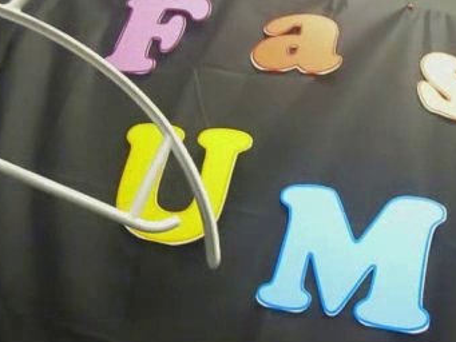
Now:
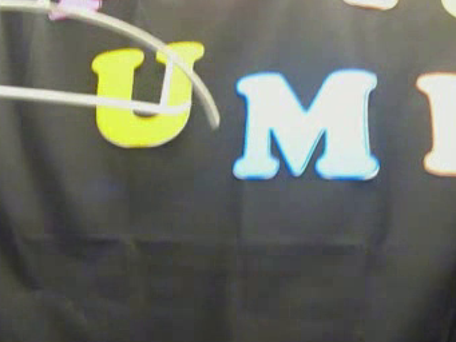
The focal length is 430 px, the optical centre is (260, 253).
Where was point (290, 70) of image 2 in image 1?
[347, 186]
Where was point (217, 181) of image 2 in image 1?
[235, 303]
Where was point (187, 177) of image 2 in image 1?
[202, 289]
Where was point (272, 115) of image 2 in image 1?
[315, 238]
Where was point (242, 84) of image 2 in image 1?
[288, 193]
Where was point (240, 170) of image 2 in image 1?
[264, 296]
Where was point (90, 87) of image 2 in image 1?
[118, 159]
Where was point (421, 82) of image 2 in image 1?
out of view
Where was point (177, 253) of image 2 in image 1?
out of view
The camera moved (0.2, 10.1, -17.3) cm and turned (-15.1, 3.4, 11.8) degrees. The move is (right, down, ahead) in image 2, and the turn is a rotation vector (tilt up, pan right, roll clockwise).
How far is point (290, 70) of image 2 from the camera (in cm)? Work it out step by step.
Match in image 1: (347, 186)
Lens distortion: too large to triangulate
Depth ≈ 96.6 cm
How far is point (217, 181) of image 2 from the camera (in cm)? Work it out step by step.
Match in image 1: (235, 303)
Lens distortion: too large to triangulate
Depth ≈ 101.6 cm
